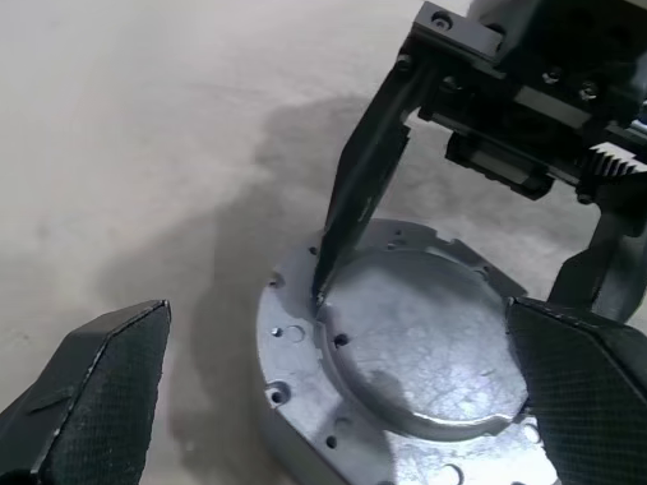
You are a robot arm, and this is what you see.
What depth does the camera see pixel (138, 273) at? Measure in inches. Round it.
7
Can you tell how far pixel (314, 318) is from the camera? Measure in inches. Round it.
5
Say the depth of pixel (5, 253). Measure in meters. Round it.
0.18
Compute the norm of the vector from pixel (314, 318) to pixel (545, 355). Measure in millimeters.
64
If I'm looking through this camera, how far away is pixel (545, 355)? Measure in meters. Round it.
0.09
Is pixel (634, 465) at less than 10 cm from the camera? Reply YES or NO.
YES
